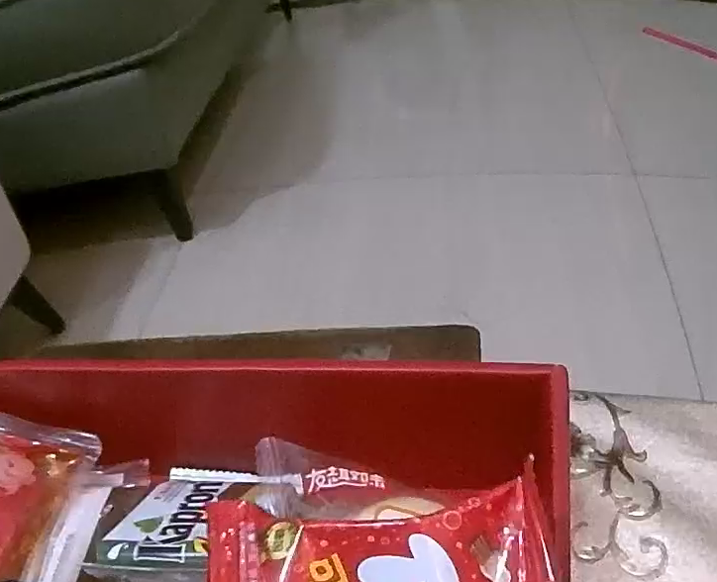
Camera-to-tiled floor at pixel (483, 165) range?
~39.0 in.
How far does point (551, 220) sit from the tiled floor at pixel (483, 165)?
~6.1 in.
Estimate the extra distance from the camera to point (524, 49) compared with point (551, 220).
~16.9 in.
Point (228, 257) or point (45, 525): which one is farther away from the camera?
Point (228, 257).
